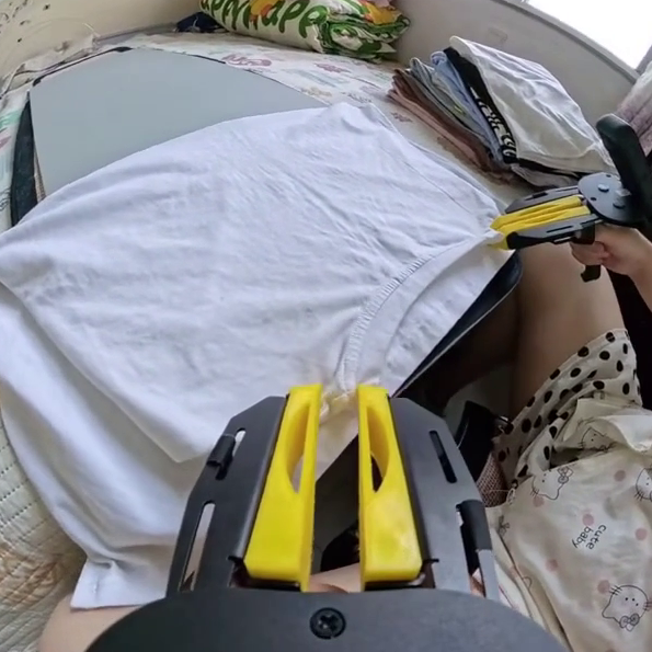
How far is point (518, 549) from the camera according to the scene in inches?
13.91

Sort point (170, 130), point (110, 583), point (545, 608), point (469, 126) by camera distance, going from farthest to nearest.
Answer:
1. point (469, 126)
2. point (170, 130)
3. point (545, 608)
4. point (110, 583)

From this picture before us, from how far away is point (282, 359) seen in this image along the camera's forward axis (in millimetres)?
314

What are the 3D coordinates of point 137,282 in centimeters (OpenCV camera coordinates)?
(-22.3, -6.0, 33.0)

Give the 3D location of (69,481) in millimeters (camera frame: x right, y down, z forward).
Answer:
(-247, 133, 204)

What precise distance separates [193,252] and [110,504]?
300 mm

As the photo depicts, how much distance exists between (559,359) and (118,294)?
813mm

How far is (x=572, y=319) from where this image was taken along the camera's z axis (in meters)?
0.57

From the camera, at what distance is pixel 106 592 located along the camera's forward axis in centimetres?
15.5

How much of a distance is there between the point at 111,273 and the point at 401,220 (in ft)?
1.44

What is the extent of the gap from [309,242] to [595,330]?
0.64 metres

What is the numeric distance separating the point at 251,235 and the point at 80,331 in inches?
9.61

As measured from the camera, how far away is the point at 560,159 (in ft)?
2.37

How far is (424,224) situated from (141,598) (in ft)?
2.06

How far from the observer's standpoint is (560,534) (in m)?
0.31

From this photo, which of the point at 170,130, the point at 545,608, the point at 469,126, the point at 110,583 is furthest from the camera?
the point at 469,126

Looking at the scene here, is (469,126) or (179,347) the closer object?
(179,347)

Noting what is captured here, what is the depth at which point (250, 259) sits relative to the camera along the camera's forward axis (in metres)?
0.38

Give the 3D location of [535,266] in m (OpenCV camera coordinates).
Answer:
(0.505, -0.164, 0.649)

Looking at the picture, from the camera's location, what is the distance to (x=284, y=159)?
53.4cm

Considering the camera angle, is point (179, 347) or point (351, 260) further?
point (351, 260)

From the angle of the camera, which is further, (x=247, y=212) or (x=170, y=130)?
(x=170, y=130)

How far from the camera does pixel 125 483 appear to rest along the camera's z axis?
0.703ft
